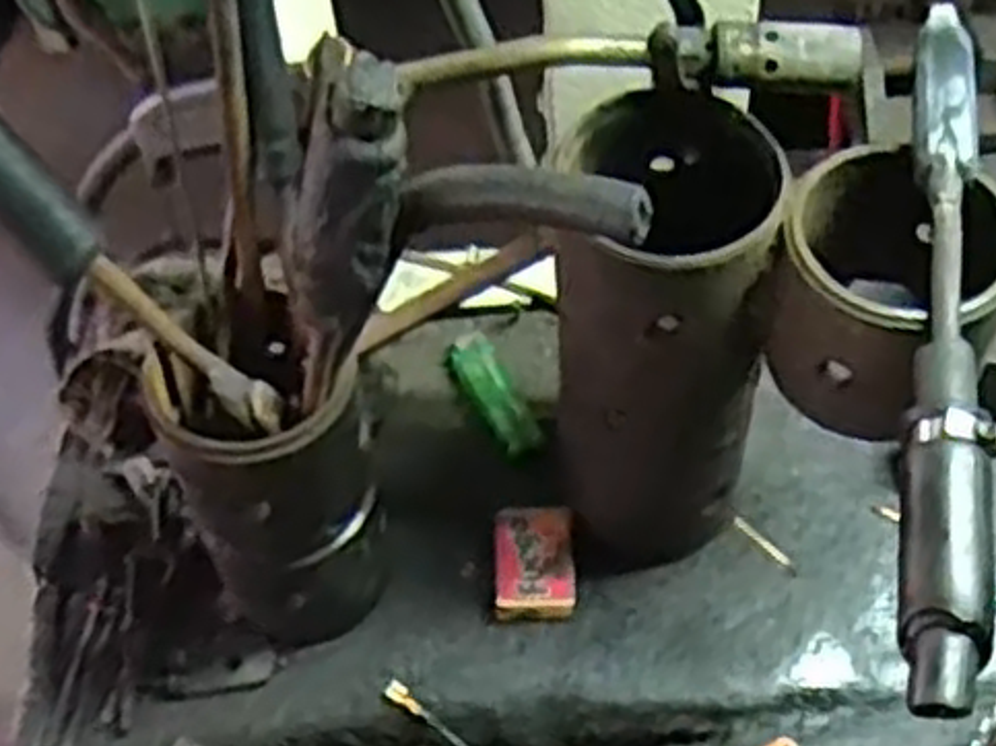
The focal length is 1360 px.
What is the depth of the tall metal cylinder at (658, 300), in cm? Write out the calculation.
Endpoints: (664, 87), (664, 564)
True size ≈ 21.1 cm
Size in pixels = 564 − 87 = 477 px
Depth = focal length × true size ÷ size in pixels = 1360 × 21.1 ÷ 477 = 60.2 cm
